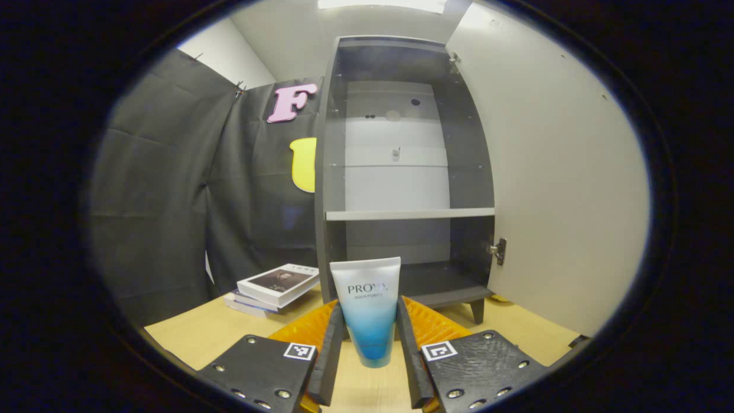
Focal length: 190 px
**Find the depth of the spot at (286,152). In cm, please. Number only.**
86.4

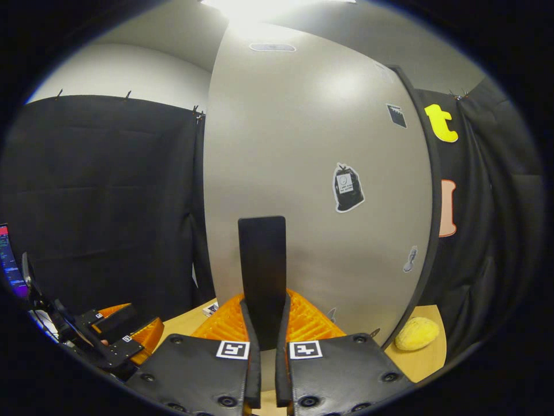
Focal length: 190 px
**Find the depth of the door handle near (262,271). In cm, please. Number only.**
10.7

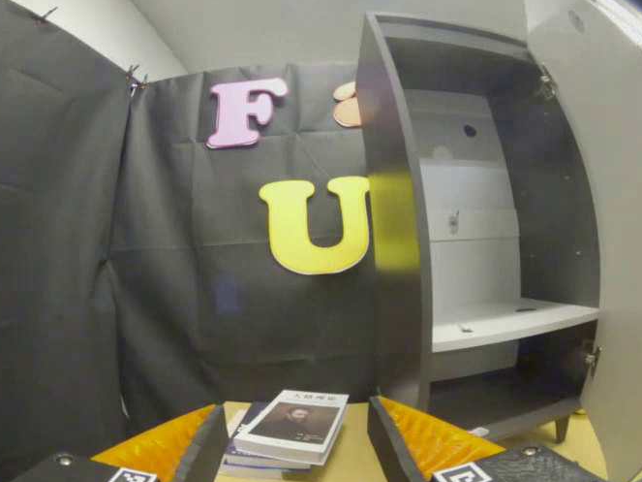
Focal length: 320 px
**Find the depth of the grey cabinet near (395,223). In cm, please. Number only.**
50.9

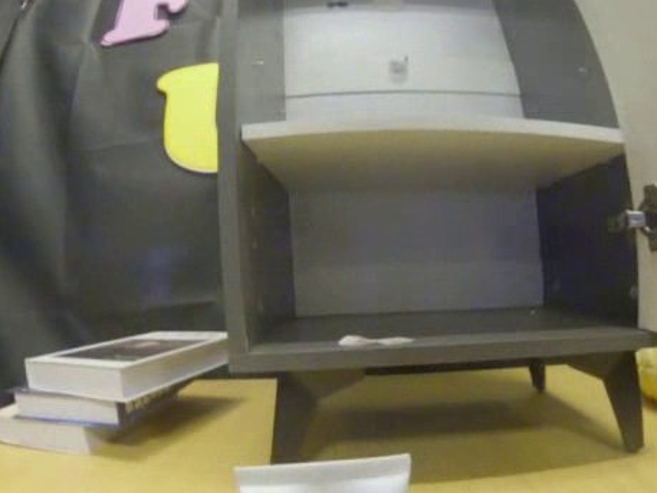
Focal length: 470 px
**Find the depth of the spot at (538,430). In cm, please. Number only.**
44.2

